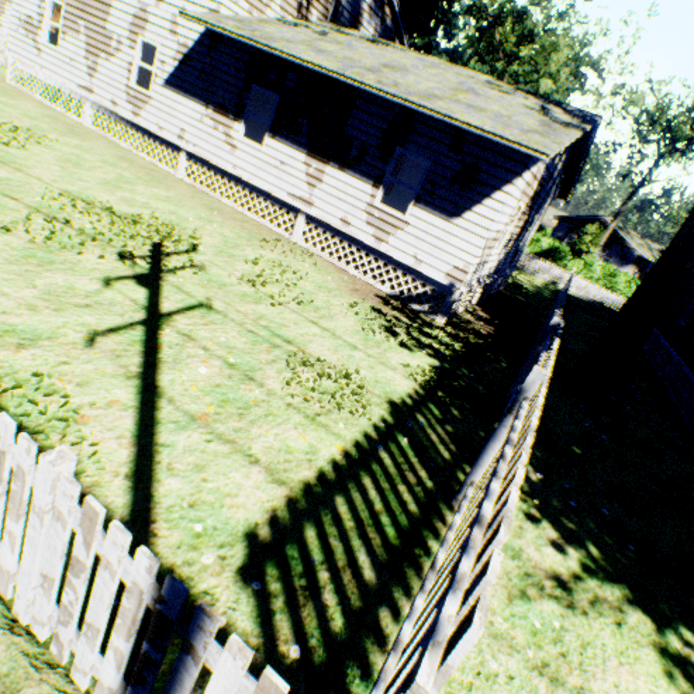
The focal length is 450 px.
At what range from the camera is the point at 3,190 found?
8552 millimetres

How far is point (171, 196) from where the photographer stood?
12715 millimetres

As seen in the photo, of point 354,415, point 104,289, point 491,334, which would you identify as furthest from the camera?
point 491,334

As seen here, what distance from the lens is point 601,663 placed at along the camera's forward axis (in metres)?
4.26

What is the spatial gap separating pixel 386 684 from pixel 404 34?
24.1 metres

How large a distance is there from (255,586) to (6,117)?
16071mm

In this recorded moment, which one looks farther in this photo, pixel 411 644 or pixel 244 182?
pixel 244 182

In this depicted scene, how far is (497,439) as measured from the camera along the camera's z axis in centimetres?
506

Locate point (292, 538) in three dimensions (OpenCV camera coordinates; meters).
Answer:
(-0.49, 1.72, 4.18)

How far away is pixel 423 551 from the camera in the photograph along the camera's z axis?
464cm

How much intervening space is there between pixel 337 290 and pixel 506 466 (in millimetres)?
8104

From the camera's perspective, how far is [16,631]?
279cm

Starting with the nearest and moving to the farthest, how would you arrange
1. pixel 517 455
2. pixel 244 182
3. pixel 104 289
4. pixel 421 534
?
1. pixel 517 455
2. pixel 421 534
3. pixel 104 289
4. pixel 244 182

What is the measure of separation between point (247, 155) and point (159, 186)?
271 cm

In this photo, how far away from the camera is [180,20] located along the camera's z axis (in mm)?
13611

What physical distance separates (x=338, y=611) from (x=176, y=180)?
14.3 meters

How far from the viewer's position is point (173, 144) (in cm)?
1481

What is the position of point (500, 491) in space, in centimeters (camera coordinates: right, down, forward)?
(99, 93, 292)

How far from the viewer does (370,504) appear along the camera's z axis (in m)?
4.94

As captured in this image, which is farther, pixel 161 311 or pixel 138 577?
pixel 161 311

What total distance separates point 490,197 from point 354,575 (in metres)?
9.19

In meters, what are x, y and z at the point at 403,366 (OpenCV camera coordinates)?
(1.07, 0.36, 8.47)

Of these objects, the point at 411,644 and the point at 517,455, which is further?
the point at 517,455
